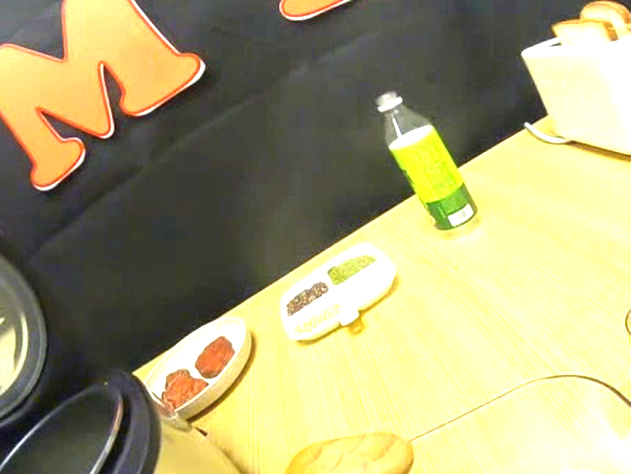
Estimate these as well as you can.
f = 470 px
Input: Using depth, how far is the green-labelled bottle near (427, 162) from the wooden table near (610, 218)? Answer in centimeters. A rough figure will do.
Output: 22cm
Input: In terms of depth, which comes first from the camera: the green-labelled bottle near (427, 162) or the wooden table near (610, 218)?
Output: the wooden table
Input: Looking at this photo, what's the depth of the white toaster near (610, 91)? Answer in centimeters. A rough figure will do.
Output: 40cm
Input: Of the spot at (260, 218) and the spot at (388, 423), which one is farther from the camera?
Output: the spot at (260, 218)
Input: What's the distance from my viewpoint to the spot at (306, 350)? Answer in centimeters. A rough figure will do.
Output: 52cm
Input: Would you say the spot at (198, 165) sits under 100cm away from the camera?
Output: yes
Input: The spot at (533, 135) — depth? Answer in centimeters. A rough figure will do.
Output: 69cm
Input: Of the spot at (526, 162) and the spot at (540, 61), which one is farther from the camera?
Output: the spot at (526, 162)
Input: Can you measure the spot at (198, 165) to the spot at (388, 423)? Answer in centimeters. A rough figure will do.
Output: 56cm
